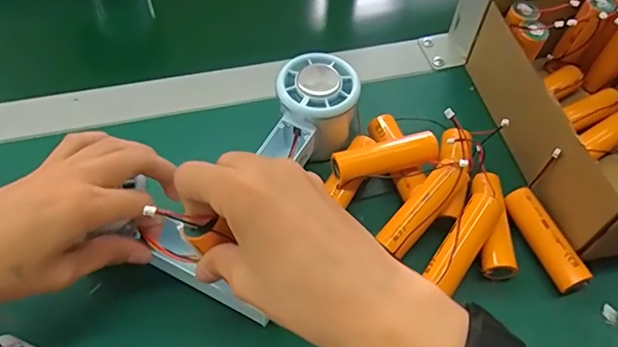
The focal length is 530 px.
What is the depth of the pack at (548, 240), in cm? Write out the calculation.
Endpoints: (513, 190), (577, 287)
Actual size ≈ 7.8 cm
Size in pixels = √((577 - 513)² + (287 - 190)²) = 116 px
Distance = focal length × actual size / size in pixels = 530 × 7.8 / 116 = 35.6 cm
